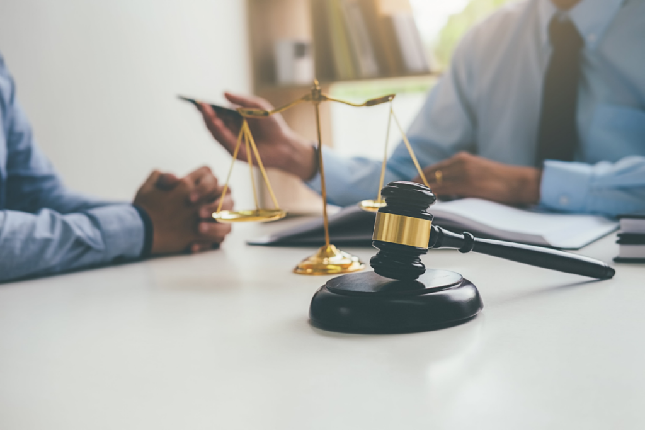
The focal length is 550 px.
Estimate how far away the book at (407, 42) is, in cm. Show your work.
Opposite edges: (401, 13), (419, 72)
Physical span ~ 26.2 cm
Apparent span = sqrt((419 - 401)**2 + (72 - 13)**2) = 62 px
Distance = focal length * physical span / apparent span = 550 * 26.2 / 62 = 232.4 cm
